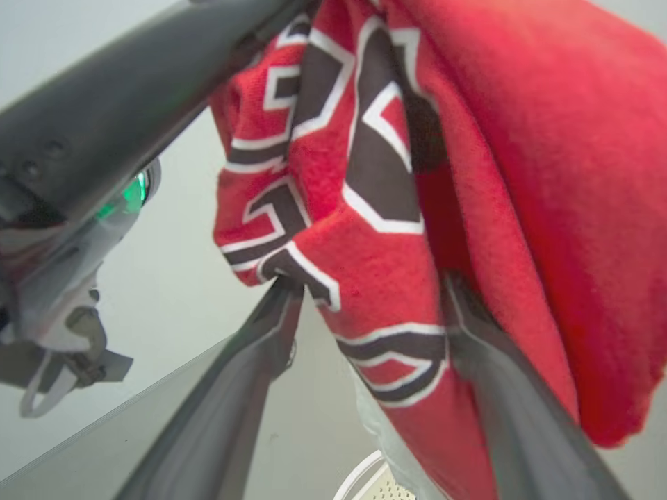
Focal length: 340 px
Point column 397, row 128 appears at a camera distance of 3.4 in.
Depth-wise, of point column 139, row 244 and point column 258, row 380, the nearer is point column 258, row 380.
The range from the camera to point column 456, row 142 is 3.3 in.
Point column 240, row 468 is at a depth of 2.6 in.
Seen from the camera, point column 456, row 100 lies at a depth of 3.2 in.
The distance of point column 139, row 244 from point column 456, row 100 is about 27.6 in.
